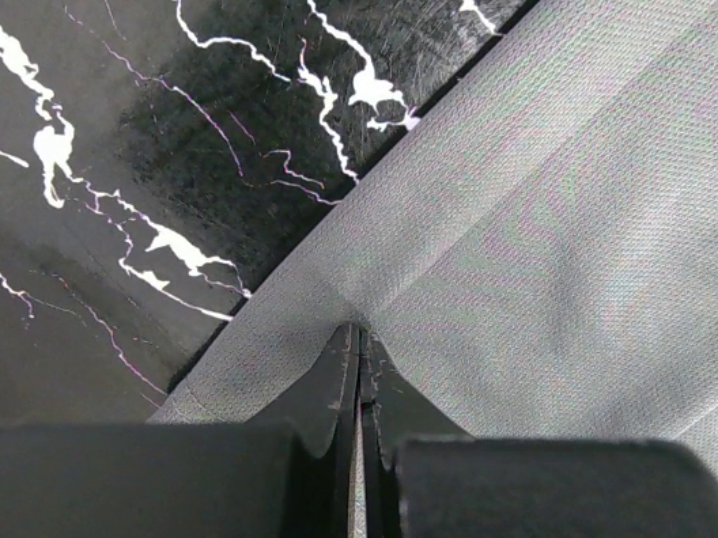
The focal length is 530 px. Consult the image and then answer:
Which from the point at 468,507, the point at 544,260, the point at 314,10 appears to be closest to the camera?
the point at 468,507

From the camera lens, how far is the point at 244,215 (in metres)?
0.140

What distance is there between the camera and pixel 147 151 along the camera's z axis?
5.28 inches

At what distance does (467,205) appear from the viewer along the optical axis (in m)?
0.138

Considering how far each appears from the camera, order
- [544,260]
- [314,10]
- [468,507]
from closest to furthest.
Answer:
[468,507] → [314,10] → [544,260]

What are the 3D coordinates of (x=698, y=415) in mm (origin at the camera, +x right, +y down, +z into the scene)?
(106, 46, 161)

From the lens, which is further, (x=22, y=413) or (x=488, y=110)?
(x=22, y=413)

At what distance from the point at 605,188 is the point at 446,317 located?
2.15 inches

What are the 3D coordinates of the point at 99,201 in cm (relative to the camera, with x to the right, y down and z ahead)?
(-6.8, -1.8, 13.9)

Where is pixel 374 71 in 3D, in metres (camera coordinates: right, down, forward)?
(0.004, -0.048, 0.128)

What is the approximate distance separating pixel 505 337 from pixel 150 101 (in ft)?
0.374

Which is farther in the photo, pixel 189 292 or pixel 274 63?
pixel 189 292

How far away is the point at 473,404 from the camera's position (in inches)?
6.36

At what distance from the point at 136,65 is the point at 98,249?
49mm

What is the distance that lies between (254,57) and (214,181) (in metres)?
0.032

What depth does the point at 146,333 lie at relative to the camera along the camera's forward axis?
0.501ft

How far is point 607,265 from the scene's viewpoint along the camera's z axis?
0.474ft

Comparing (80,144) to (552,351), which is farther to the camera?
(552,351)

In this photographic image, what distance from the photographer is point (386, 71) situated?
0.419 ft

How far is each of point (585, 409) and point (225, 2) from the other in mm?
151

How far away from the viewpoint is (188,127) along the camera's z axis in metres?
0.132

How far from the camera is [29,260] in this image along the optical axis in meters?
0.144

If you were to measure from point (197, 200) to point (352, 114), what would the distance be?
4.6cm
